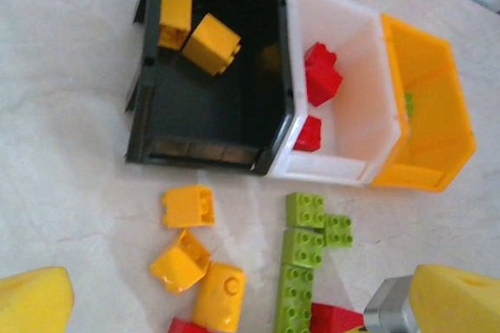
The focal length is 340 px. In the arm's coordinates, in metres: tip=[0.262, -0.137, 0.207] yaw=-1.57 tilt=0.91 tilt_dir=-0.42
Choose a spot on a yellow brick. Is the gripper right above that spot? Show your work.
Yellow brick: at (182, 264)
Going straight down, the gripper lands at: (120, 282)
Offset right in the picture ≈ 0.038 m
Offset up in the picture ≈ 0.012 m
Picture right, in the arm's axes = (cos(yaw), sin(yaw)) = (cos(-1.57), sin(-1.57)) = (0.001, -1.000)
Picture up, in the arm's axes = (-sin(yaw), cos(yaw)) = (1.000, 0.001)
Move = offset right × picture right + offset up × picture up = 0.038 × (0.001, -1.000) + 0.012 × (1.000, 0.001) = (0.012, -0.038) m
Goal = tip + move = (0.262, -0.137) + (0.012, -0.038) = (0.274, -0.175) m
Distance to move = √(0.012² + (-0.038)²) = 0.040 m
Lined up (within 0.02 m)? 0.040 ≥ 0.02, so no
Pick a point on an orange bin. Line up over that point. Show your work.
Orange bin: at (435, 146)
Going straight down, the gripper lands at: (120, 282)
Offset right in the picture ≈ 0.339 m
Offset up in the picture ≈ 0.151 m
Picture right, in the arm's axes = (cos(yaw), sin(yaw)) = (cos(-1.57), sin(-1.57)) = (0.001, -1.000)
Picture up, in the arm's axes = (-sin(yaw), cos(yaw)) = (1.000, 0.001)
Move = offset right × picture right + offset up × picture up = 0.339 × (0.001, -1.000) + 0.151 × (1.000, 0.001) = (0.151, -0.339) m
Goal = tip + move = (0.262, -0.137) + (0.151, -0.339) = (0.413, -0.476) m
Distance to move = √(0.151² + (-0.339)²) = 0.371 m
Lined up before moving (within 0.02 m)? 0.371 ≥ 0.02, so no
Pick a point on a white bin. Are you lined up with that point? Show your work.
White bin: at (360, 128)
Going straight down, the gripper lands at: (120, 282)
Offset right in the picture ≈ 0.217 m
Offset up in the picture ≈ 0.150 m
Picture right, in the arm's axes = (cos(yaw), sin(yaw)) = (cos(-1.57), sin(-1.57)) = (0.001, -1.000)
Picture up, in the arm's axes = (-sin(yaw), cos(yaw)) = (1.000, 0.001)
Move = offset right × picture right + offset up × picture up = 0.217 × (0.001, -1.000) + 0.150 × (1.000, 0.001) = (0.150, -0.217) m
Goal = tip + move = (0.262, -0.137) + (0.150, -0.217) = (0.412, -0.354) m
Distance to move = √(0.150² + (-0.217)²) = 0.264 m
Lined up (within 0.02 m)? 0.264 ≥ 0.02, so no
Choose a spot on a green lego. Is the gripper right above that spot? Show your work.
Green lego: at (293, 311)
Going straight down, the gripper lands at: (120, 282)
Offset right in the picture ≈ 0.145 m
Offset up in the picture ≈ -0.025 m
Picture right, in the arm's axes = (cos(yaw), sin(yaw)) = (cos(-1.57), sin(-1.57)) = (0.001, -1.000)
Picture up, in the arm's axes = (-sin(yaw), cos(yaw)) = (1.000, 0.001)
Move = offset right × picture right + offset up × picture up = 0.145 × (0.001, -1.000) + (-0.025) × (1.000, 0.001) = (-0.025, -0.145) m
Goal = tip + move = (0.262, -0.137) + (-0.025, -0.145) = (0.237, -0.282) m
Distance to move = √((-0.025)² + (-0.145)²) = 0.147 m
Lined up (within 0.02 m)? 0.147 ≥ 0.02, so no
